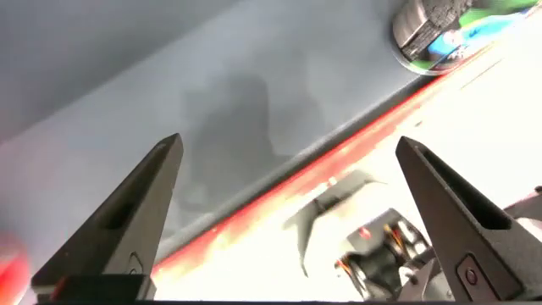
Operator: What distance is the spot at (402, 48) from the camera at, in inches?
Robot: 8.8 inches
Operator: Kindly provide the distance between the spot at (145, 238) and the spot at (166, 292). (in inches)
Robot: 5.1 inches
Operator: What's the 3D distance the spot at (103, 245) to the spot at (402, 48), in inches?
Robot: 9.5 inches
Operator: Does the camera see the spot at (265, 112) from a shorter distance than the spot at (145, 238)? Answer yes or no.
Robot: no
